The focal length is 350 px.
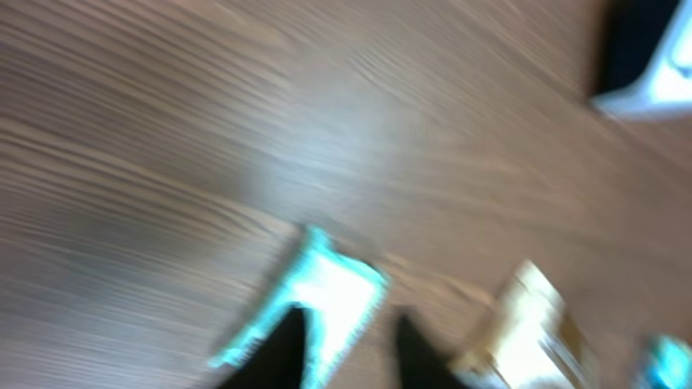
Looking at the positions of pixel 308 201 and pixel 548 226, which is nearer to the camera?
pixel 308 201

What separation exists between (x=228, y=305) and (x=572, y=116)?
36.4 centimetres

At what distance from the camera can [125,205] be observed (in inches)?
9.13

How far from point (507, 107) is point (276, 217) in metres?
0.230

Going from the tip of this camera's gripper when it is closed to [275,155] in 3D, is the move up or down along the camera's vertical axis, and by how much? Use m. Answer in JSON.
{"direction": "up", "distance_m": 0.063}

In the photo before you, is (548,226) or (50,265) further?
(548,226)

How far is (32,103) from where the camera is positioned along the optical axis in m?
0.207

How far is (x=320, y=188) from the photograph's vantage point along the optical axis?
27.4 cm

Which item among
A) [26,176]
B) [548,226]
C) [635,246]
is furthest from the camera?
[635,246]

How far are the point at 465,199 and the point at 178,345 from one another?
0.865 ft

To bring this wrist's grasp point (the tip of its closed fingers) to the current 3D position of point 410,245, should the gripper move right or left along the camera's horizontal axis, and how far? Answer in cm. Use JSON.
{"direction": "right", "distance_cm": 5.6}

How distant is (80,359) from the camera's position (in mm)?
238

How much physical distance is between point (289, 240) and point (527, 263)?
9.72 inches

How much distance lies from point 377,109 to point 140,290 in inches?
8.61

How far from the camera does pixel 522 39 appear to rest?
1.032ft

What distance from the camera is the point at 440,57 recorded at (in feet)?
0.954

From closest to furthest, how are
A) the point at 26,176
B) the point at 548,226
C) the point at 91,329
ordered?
the point at 26,176
the point at 91,329
the point at 548,226

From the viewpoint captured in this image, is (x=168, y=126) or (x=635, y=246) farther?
(x=635, y=246)

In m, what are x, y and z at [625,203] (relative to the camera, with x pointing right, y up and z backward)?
(0.315, -0.009, -0.394)

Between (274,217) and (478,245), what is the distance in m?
0.195

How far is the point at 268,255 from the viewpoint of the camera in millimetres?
269

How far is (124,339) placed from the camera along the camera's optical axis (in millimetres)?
245

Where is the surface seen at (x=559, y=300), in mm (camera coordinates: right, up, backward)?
(233, -116, -384)

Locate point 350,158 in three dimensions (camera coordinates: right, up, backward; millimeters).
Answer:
(2, 29, -279)

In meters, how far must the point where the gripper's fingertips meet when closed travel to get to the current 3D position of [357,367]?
0.247

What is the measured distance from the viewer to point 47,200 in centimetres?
21.7

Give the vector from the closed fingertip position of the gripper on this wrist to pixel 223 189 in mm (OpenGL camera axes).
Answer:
(-88, 38, -155)
